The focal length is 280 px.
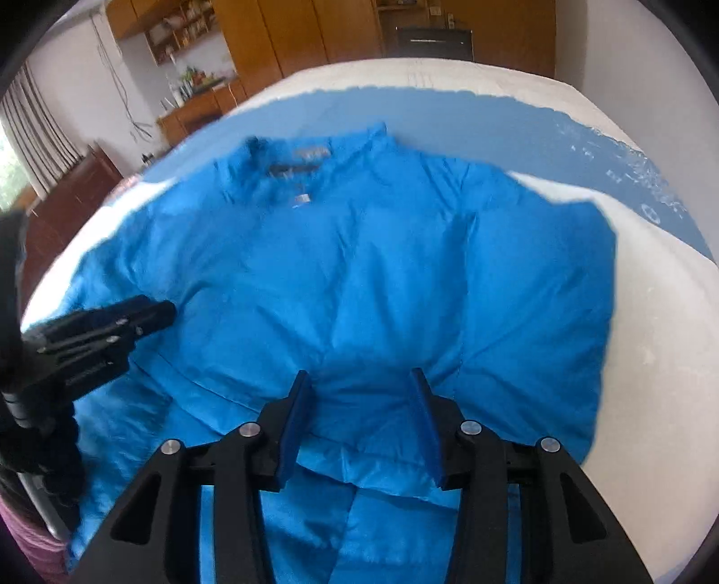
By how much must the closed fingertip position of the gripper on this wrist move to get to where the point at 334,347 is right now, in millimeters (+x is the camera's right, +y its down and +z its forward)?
(-14, -17, 1)

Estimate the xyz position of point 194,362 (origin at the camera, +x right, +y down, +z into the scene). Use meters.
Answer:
(-0.092, 0.031, 0.131)

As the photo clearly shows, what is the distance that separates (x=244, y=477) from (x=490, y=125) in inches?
15.76

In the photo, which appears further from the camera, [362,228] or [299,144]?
[299,144]

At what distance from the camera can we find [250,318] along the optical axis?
0.460ft

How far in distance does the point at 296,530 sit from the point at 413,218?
0.573 ft

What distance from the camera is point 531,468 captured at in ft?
0.20

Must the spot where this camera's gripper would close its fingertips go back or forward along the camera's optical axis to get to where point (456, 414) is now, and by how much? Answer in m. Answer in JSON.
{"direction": "back", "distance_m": 0.044}

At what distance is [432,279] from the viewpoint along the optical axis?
0.14m

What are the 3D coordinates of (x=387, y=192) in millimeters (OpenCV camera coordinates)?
(19, -82, 187)

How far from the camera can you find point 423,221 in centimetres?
15.8

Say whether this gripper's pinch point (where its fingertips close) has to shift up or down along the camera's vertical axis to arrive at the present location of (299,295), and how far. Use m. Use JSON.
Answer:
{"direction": "up", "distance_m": 0.042}

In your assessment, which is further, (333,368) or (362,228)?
(362,228)

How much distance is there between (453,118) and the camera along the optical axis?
11.27 inches

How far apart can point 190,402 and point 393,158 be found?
22.7cm

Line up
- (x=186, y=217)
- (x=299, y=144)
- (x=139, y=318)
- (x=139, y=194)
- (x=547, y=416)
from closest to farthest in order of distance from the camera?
(x=547, y=416)
(x=139, y=318)
(x=186, y=217)
(x=299, y=144)
(x=139, y=194)

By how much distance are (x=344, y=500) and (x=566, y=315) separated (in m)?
0.12

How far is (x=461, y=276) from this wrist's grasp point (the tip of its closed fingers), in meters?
0.07

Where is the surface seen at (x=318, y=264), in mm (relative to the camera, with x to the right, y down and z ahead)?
(-24, -23, 152)

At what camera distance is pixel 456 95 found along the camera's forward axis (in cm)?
34.4

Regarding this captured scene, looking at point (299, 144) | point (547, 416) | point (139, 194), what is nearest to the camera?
point (547, 416)

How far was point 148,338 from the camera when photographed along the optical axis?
0.472ft

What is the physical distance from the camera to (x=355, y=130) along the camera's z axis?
0.952 ft

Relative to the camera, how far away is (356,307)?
13.8 cm

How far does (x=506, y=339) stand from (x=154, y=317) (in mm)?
191

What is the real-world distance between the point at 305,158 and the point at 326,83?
44.5 centimetres
